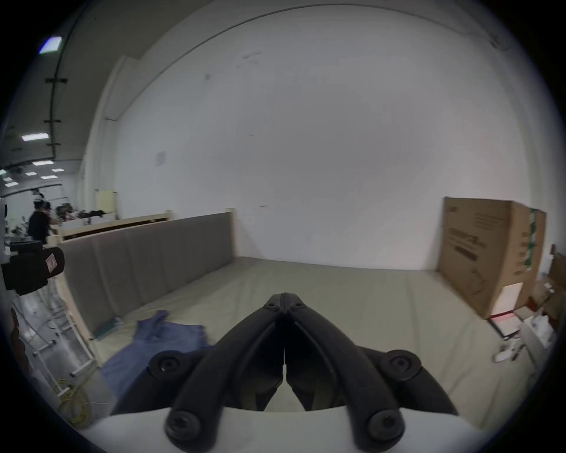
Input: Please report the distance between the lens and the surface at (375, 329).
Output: I'd say 45.1 centimetres.
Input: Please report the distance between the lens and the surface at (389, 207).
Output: I'd say 88.8 centimetres.
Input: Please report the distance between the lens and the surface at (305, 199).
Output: I'd say 106.0 centimetres.
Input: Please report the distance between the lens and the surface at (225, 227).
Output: I'd say 115.1 centimetres.
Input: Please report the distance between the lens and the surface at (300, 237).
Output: I'd say 111.2 centimetres.
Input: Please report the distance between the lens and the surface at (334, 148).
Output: I'd say 94.2 centimetres.
